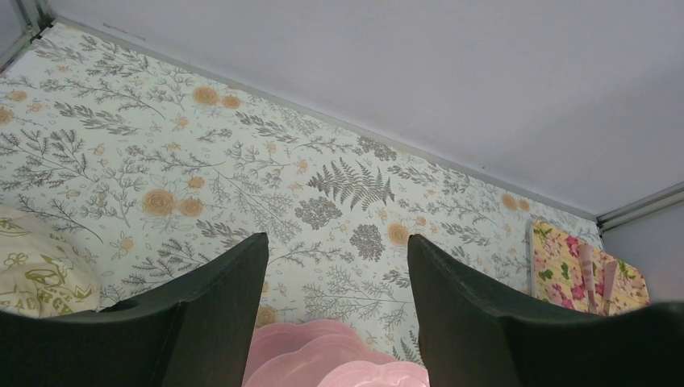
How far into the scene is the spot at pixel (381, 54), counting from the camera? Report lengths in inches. It's 20.7 in away.
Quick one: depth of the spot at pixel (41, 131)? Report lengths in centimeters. Around 44.3 cm.
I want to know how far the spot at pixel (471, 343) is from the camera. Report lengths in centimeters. About 7.9 cm from the camera.
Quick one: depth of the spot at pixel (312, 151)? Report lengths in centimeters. It's roughly 58.8 cm from the lens.
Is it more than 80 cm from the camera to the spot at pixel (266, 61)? No.
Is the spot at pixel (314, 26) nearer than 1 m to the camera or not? Yes.
